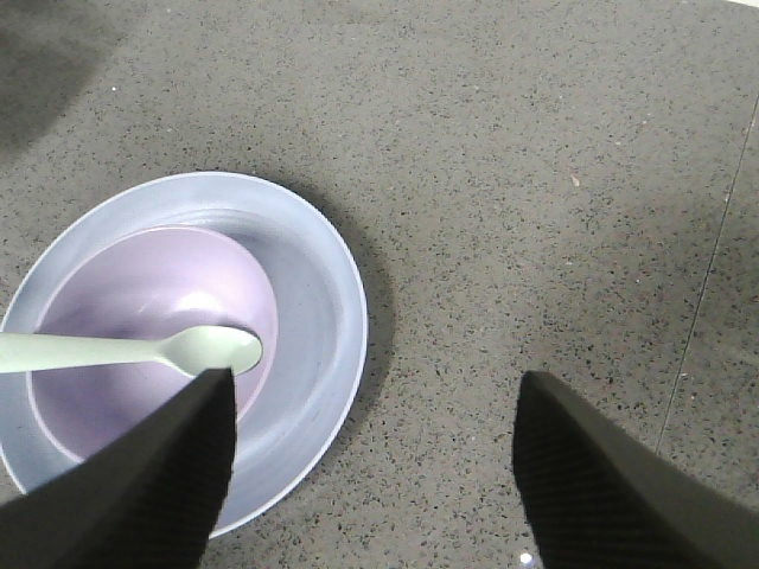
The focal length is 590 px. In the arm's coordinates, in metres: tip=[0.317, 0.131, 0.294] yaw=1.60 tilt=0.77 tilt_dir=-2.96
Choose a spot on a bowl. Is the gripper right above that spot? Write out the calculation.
Bowl: at (161, 281)
Spot straight below the gripper: (426, 474)
Gap right in the image ≈ -0.158 m
Gap up in the image ≈ 0.109 m
Image right, in the arm's axes = (cos(yaw), sin(yaw)) = (cos(1.60), sin(1.60)) = (-0.029, 1.000)
Image up, in the arm's axes = (-sin(yaw), cos(yaw)) = (-1.000, -0.029)
Move = gap right * image right + gap up * image up = -0.158 * (-0.029, 1.000) + 0.109 * (-1.000, -0.029) = (-0.104, -0.161) m
Target = tip + move = (0.317, 0.131) + (-0.104, -0.161) = (0.213, -0.030) m
Length of the move = sqrt((-0.104)^2 + (-0.161)^2) = 0.192 m
Lined up (within 0.02 m)? 0.192 >= 0.02, so no
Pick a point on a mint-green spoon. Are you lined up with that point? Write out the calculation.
Mint-green spoon: at (202, 349)
Spot straight below the gripper: (426, 474)
Gap right in the image ≈ -0.126 m
Gap up in the image ≈ 0.066 m
Image right, in the arm's axes = (cos(yaw), sin(yaw)) = (cos(1.60), sin(1.60)) = (-0.029, 1.000)
Image up, in the arm's axes = (-sin(yaw), cos(yaw)) = (-1.000, -0.029)
Move = gap right * image right + gap up * image up = -0.126 * (-0.029, 1.000) + 0.066 * (-1.000, -0.029) = (-0.062, -0.128) m
Target = tip + move = (0.317, 0.131) + (-0.062, -0.128) = (0.255, 0.003) m
Length of the move = sqrt((-0.062)^2 + (-0.128)^2) = 0.142 m
Lined up (within 0.02 m)? 0.142 >= 0.02, so no
